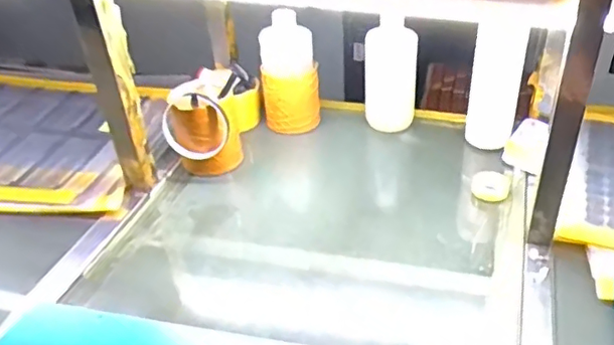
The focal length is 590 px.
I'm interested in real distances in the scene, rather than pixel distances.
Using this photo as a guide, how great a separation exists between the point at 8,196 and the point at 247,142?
0.320 m

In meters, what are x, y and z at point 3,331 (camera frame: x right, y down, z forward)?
(-0.282, 0.150, 0.583)

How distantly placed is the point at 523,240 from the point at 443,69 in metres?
0.321

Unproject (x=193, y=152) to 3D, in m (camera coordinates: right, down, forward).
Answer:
(-0.143, -0.025, 0.787)

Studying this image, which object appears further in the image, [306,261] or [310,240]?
[310,240]

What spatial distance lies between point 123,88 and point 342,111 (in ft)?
1.098

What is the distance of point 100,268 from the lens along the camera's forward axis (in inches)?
25.54

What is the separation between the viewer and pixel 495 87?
0.794m

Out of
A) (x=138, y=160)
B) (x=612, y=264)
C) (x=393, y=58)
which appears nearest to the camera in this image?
(x=612, y=264)

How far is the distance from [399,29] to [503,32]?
14.0cm

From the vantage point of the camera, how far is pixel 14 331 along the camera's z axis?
0.573 metres

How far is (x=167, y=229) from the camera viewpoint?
0.725 metres

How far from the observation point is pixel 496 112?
806mm

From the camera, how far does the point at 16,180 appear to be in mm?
775

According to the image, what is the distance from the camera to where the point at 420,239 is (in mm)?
662

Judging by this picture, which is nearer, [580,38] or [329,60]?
[580,38]

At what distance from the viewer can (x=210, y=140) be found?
768mm

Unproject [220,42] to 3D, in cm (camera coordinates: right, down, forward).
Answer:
(-13.2, -20.2, 96.9)

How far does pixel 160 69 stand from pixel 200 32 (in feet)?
0.289

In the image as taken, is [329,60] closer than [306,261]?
No

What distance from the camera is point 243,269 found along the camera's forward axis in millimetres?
631

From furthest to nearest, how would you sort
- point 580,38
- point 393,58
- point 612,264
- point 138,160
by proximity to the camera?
1. point 393,58
2. point 138,160
3. point 612,264
4. point 580,38
